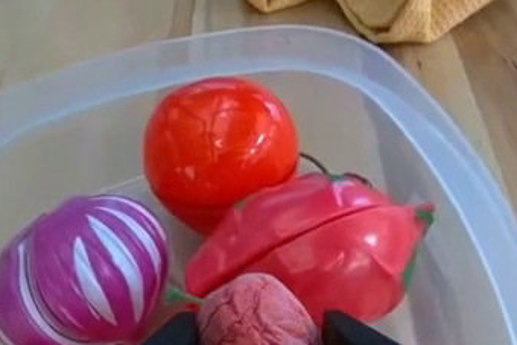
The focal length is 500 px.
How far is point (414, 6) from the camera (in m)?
0.23
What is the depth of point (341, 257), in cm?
12.2
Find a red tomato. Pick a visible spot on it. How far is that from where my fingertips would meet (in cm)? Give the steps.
Where the fingertips would meet: at (267, 332), depth ≈ 10.9 cm
Red tomato: at (221, 137), depth ≈ 15.1 cm
Forward = object depth - fingertip depth = 15.1 - 10.9 = 4.2 cm
Right of the fingertips ≈ -1.0 cm
Down from the fingertips ≈ -5.2 cm
Total distance = √(forward² + right² + down²) = √(4.2² + (-1.0)² + (-5.2)²) = 6.8 cm
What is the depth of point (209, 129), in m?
0.15
